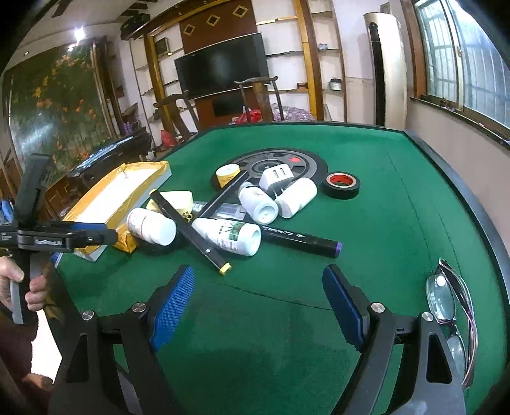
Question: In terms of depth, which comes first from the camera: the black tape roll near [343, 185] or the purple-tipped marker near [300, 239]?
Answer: purple-tipped marker

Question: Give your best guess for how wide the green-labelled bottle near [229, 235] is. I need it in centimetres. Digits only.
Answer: 3.4

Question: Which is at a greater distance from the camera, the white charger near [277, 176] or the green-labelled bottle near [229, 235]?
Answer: white charger

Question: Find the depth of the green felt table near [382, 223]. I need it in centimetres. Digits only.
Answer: 21.7

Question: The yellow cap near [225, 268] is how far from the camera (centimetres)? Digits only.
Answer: 20.0

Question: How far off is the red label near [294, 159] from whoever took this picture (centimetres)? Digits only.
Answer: 40.3

